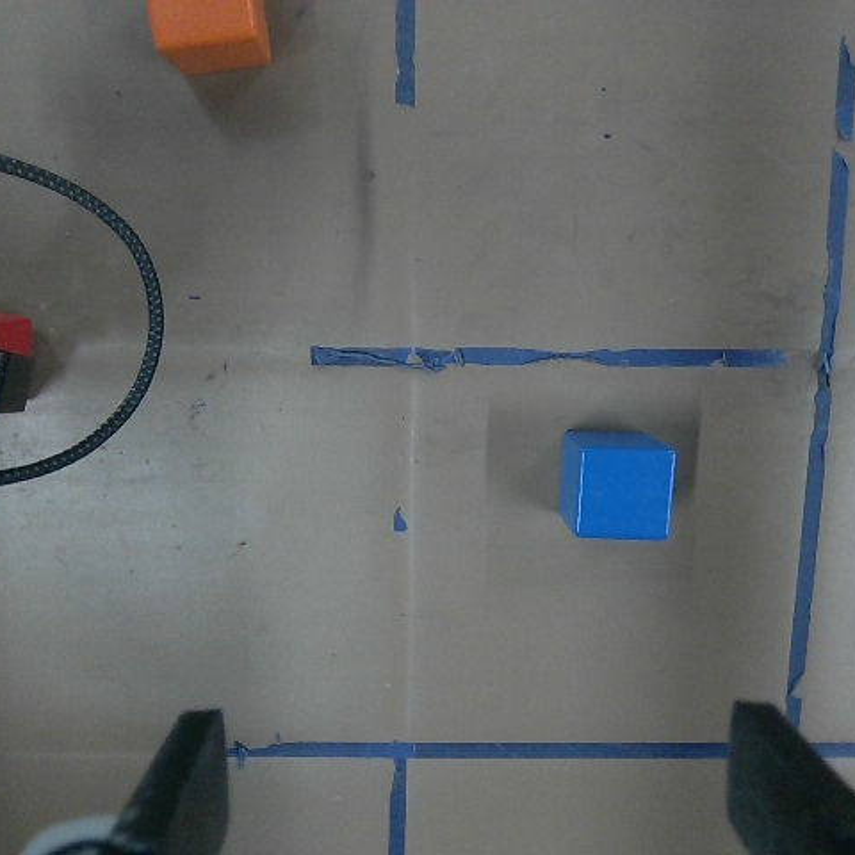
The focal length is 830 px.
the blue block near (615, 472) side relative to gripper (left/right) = Right.
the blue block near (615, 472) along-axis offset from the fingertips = 0.263 m.
